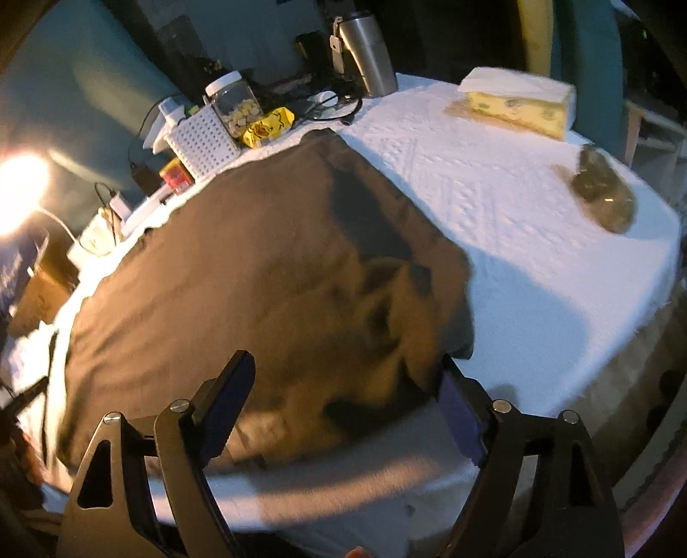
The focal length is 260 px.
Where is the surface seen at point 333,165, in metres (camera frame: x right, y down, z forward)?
(-0.007, -0.107, 0.233)

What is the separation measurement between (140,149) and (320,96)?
37.0 cm

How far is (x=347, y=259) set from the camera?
15.9cm

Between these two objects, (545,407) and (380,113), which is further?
(380,113)

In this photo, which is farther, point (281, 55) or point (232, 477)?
point (281, 55)

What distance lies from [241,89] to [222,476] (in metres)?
0.487

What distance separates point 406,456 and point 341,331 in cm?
7.0

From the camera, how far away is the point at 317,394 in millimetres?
121

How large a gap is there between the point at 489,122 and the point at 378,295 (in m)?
0.251

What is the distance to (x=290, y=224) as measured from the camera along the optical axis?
196mm

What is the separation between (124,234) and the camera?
1.337 feet

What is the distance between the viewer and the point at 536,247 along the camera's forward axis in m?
0.130

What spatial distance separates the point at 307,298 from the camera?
15.3 cm

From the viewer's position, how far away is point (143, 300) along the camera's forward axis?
0.754 ft

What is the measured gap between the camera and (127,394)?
161 mm

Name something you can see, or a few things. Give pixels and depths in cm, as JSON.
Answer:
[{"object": "steel tumbler", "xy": [367, 52], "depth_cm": 29.9}]

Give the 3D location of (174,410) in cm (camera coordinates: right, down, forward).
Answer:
(-5.4, 4.2, 6.6)

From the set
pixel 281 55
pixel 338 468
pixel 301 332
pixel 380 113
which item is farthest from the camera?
pixel 281 55
